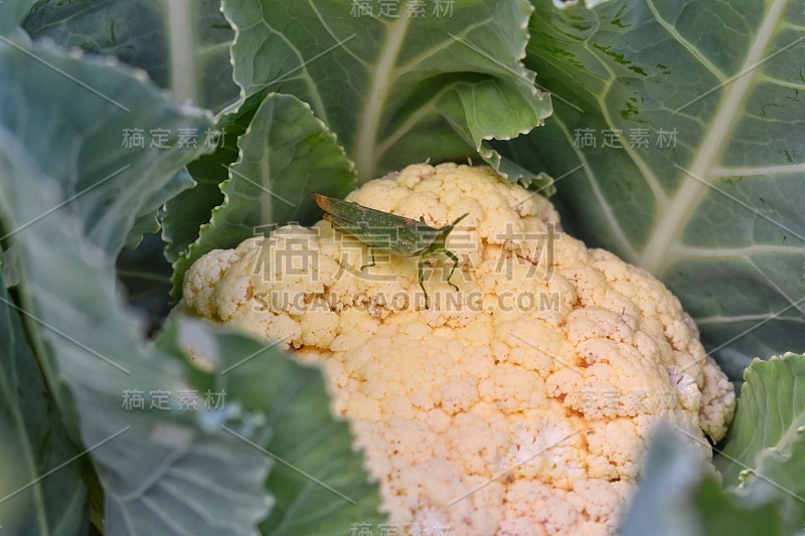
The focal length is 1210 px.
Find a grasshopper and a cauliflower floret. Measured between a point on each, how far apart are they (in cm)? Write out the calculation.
Grasshopper: at (389, 233), depth ≈ 28.9 cm
Cauliflower floret: at (478, 357), depth ≈ 28.1 cm
Offset across the image ≈ 3.5 cm
Depth offset = 28.9 − 28.1 = 0.8 cm
Total distance = √(offset across the image² + depth offset²) = √(3.5² + 0.8²) = 3.6 cm
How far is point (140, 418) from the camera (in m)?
0.230
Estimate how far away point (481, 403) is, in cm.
27.4
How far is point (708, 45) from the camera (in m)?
0.297
